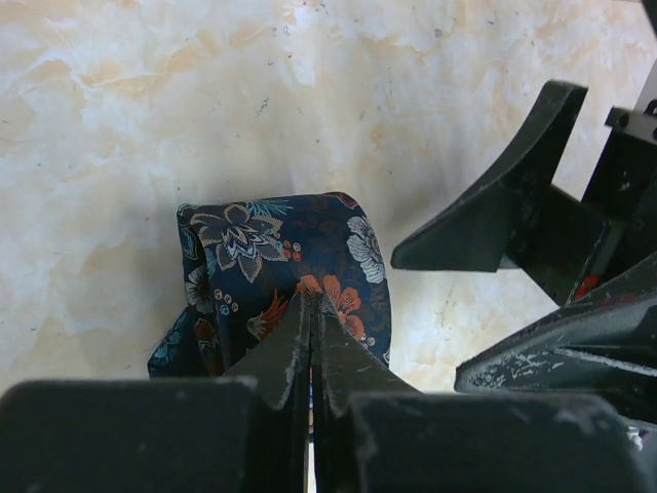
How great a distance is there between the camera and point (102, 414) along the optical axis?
0.106ft

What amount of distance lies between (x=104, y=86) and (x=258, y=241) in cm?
8.8

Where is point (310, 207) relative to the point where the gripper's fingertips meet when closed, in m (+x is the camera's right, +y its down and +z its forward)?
(-0.001, -0.034, 0.016)

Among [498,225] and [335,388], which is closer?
[335,388]

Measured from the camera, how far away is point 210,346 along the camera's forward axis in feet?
0.551

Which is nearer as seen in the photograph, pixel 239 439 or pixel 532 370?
pixel 239 439

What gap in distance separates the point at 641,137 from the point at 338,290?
147 millimetres

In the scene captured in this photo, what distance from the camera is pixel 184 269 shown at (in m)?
0.169

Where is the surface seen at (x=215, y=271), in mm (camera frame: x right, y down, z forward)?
(-35, 8, 136)

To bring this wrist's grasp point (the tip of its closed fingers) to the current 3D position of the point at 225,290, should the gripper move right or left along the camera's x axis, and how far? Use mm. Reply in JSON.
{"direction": "left", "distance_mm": 26}

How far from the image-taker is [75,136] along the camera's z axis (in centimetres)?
15.9

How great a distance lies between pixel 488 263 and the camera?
0.813 ft

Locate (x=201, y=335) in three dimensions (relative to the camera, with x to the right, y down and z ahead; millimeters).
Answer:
(-49, 35, 170)

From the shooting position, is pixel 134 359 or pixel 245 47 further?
pixel 245 47

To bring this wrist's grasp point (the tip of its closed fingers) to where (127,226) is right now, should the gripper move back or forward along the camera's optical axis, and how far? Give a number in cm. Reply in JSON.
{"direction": "forward", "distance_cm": 2.2}

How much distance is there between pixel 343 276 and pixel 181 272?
0.240ft

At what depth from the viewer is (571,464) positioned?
32 millimetres

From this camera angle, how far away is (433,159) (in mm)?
278

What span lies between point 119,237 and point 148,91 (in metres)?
0.059

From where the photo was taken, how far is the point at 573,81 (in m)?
0.382

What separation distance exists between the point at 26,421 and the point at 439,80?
0.289m

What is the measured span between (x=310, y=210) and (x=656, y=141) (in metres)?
0.144

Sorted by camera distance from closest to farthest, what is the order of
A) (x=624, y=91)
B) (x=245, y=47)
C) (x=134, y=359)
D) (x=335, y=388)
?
(x=335, y=388), (x=134, y=359), (x=245, y=47), (x=624, y=91)

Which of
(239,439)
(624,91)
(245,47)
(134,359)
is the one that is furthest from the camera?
(624,91)

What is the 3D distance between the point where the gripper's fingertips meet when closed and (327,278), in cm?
1.1

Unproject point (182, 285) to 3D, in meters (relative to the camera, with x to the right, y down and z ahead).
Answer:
(-0.062, 0.016, 0.186)

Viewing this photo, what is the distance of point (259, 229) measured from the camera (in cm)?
14.8
